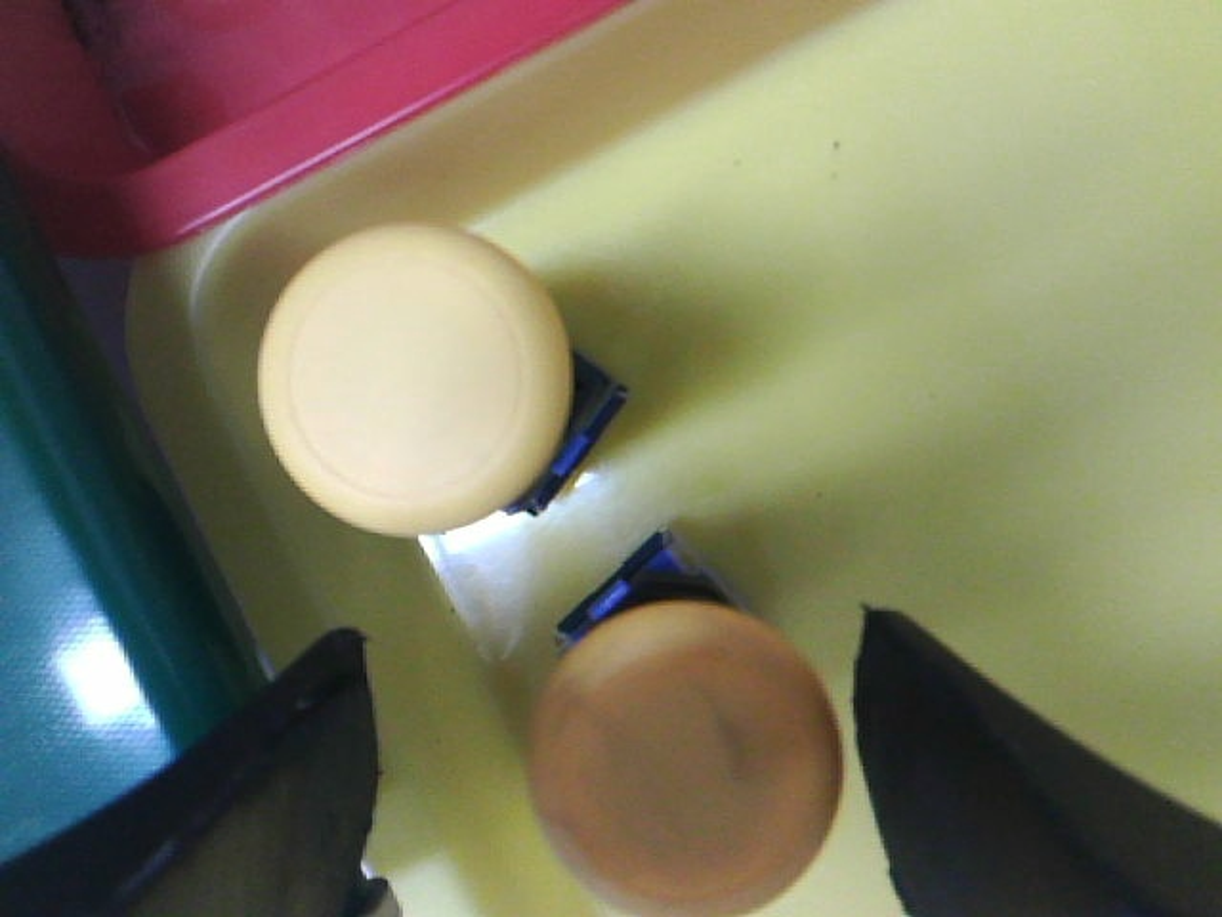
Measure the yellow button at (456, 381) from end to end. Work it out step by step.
Real size ≈ 3.9 cm
Edge pixels: (258, 381), (571, 381)
Size in pixels = 571 − 258 = 313 px
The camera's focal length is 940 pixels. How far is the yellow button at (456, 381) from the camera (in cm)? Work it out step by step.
Depth = focal length × real size / size in pixels = 940 × 3.9 / 313 = 11.7 cm
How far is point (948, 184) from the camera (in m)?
0.185
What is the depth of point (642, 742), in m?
0.114
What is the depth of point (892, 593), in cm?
18.6
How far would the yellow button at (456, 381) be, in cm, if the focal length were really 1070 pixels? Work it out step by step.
Depth = focal length × real size / size in pixels = 1070 × 3.9 / 313 = 13.3 cm
